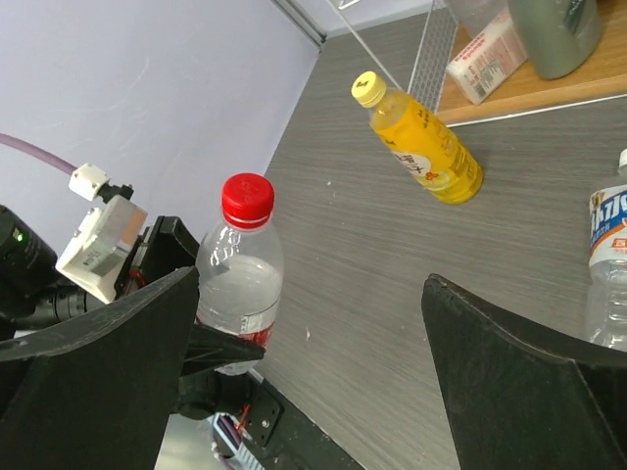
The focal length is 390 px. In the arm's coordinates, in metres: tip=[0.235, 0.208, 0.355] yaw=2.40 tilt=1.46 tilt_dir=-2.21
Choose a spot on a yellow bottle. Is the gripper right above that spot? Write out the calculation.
Yellow bottle: pixel (423, 144)
Where the gripper would land: (549, 390)
Offset right in the image ≈ -0.022 m
Offset up in the image ≈ 0.233 m
Image right, in the arm's axes = (cos(yaw), sin(yaw)) = (cos(2.40), sin(2.40)) = (-0.737, 0.675)
Image up, in the arm's axes = (-sin(yaw), cos(yaw)) = (-0.675, -0.737)
Move = offset right * image right + offset up * image up = -0.022 * (-0.737, 0.675) + 0.233 * (-0.675, -0.737) = (-0.141, -0.187) m
New position = tip + move = (0.235, 0.208) + (-0.141, -0.187) = (0.094, 0.021) m
Length of the move = sqrt((-0.141)^2 + (-0.187)^2) = 0.234 m
Lined up (within 0.02 m)? 0.234 >= 0.02, so no
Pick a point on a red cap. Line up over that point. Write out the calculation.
Red cap: pixel (247, 191)
Where the gripper would land: (549, 390)
Offset right in the image ≈ -0.059 m
Offset up in the image ≈ 0.079 m
Image right, in the arm's axes = (cos(yaw), sin(yaw)) = (cos(2.40), sin(2.40)) = (-0.737, 0.675)
Image up, in the arm's axes = (-sin(yaw), cos(yaw)) = (-0.675, -0.737)
Move = offset right * image right + offset up * image up = -0.059 * (-0.737, 0.675) + 0.079 * (-0.675, -0.737) = (-0.010, -0.098) m
New position = tip + move = (0.235, 0.208) + (-0.010, -0.098) = (0.225, 0.110) m
Length of the move = sqrt((-0.010)^2 + (-0.098)^2) = 0.099 m
Lined up before moving (within 0.02 m)? 0.099 >= 0.02, so no
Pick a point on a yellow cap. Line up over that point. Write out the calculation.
Yellow cap: pixel (368, 88)
Where the gripper would land: (549, 390)
Offset right in the image ≈ -0.029 m
Offset up in the image ≈ 0.245 m
Image right, in the arm's axes = (cos(yaw), sin(yaw)) = (cos(2.40), sin(2.40)) = (-0.737, 0.675)
Image up, in the arm's axes = (-sin(yaw), cos(yaw)) = (-0.675, -0.737)
Move = offset right * image right + offset up * image up = -0.029 * (-0.737, 0.675) + 0.245 * (-0.675, -0.737) = (-0.144, -0.200) m
New position = tip + move = (0.235, 0.208) + (-0.144, -0.200) = (0.091, 0.008) m
Length of the move = sqrt((-0.144)^2 + (-0.200)^2) = 0.246 m
Lined up before moving (within 0.02 m)? 0.246 >= 0.02, so no
